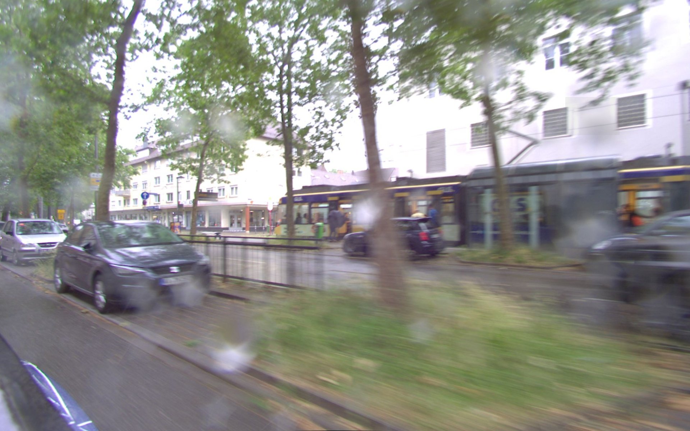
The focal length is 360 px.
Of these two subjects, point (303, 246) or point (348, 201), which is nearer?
point (303, 246)

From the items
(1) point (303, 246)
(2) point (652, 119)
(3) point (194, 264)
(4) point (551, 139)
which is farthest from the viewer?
(4) point (551, 139)

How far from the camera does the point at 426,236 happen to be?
1149 centimetres

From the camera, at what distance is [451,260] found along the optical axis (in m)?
11.7

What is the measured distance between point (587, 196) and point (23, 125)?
22.5 metres

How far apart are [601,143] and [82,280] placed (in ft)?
71.8

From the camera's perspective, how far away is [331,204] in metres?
19.5

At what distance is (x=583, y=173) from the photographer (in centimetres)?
1032

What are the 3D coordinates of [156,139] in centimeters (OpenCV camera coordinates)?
(-1088, -434, 2134)

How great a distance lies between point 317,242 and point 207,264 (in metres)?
9.95

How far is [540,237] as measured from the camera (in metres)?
12.9

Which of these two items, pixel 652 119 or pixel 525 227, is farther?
pixel 652 119

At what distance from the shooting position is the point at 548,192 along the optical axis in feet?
41.8

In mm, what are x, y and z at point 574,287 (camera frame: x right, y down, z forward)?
(6702, 2029, 10250)

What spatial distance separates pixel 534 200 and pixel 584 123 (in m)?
8.99

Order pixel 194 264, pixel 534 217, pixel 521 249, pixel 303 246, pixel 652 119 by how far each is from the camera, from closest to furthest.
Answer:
pixel 194 264
pixel 521 249
pixel 534 217
pixel 303 246
pixel 652 119

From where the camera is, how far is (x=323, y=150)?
18.1 meters

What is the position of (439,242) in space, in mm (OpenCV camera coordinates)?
(3339, 908, 11970)

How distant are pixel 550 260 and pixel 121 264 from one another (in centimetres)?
998

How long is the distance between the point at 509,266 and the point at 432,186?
638 cm

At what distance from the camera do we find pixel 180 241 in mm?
6998

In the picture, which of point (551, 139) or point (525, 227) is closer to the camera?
point (525, 227)

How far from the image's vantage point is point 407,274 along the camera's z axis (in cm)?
932
